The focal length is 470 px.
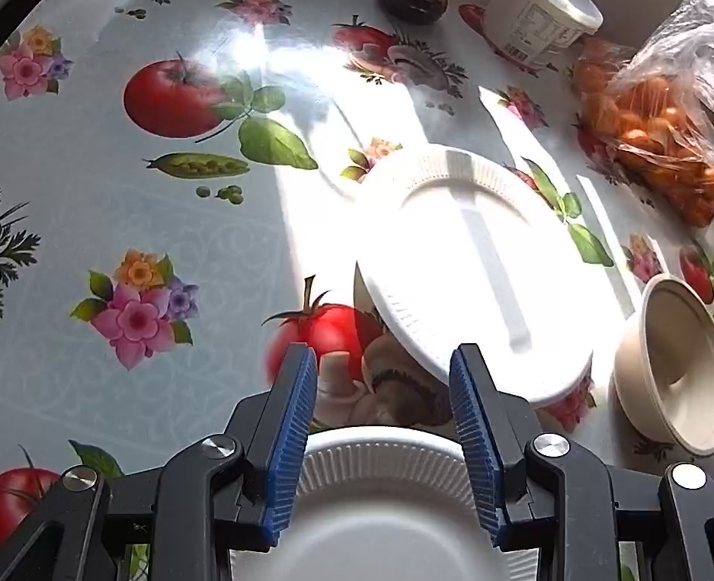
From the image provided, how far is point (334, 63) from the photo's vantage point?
315mm

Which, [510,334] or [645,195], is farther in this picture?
[645,195]

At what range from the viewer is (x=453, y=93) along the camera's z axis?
351 millimetres

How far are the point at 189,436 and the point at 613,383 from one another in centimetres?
26.9

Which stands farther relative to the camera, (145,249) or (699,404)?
(699,404)

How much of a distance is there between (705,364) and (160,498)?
373 millimetres

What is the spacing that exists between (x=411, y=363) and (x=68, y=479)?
0.627ft

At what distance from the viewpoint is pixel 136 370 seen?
193 millimetres

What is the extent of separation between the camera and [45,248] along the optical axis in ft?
0.636

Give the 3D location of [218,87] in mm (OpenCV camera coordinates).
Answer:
(-90, -127, 268)

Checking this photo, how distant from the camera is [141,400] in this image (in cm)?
18.9

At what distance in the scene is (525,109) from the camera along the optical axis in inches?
15.15

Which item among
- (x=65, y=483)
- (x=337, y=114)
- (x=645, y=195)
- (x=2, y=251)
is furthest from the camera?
(x=645, y=195)

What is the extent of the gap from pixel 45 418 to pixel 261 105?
8.62 inches

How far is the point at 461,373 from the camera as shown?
0.351 ft

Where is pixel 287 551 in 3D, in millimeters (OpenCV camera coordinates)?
(-31, 116, 182)

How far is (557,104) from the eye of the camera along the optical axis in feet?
1.363

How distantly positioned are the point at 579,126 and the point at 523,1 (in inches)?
5.44

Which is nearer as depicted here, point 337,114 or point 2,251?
point 2,251

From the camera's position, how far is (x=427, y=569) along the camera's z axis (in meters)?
0.198

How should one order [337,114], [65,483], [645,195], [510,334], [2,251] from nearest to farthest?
[65,483]
[2,251]
[510,334]
[337,114]
[645,195]

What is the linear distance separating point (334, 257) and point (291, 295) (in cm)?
3.4

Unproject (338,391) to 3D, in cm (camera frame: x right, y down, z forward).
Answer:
(-0.9, 4.9, 22.3)
